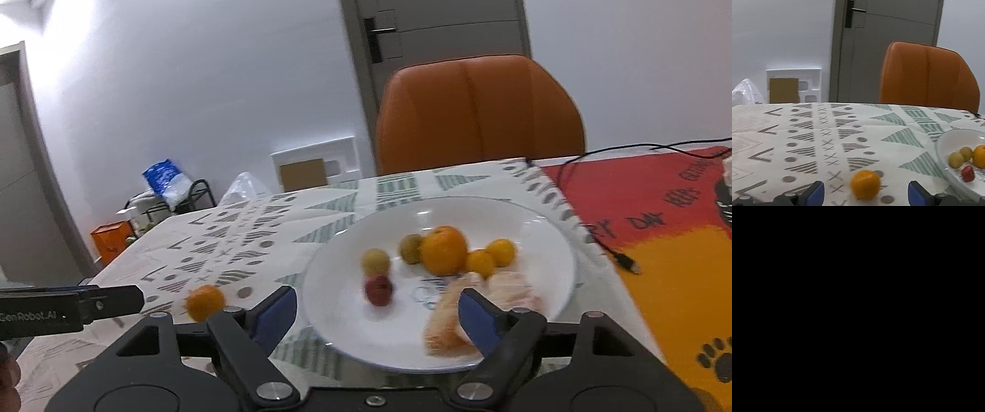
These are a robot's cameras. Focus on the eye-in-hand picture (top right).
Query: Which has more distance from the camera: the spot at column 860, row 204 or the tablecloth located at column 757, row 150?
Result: tablecloth located at column 757, row 150
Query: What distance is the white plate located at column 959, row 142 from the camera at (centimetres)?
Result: 34.9
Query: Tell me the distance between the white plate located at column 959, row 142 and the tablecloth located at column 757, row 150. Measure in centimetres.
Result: 35.7
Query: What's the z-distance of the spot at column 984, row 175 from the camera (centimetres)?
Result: 29.4
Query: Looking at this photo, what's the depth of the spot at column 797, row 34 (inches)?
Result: 60.6
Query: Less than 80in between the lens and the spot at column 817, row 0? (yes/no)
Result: yes
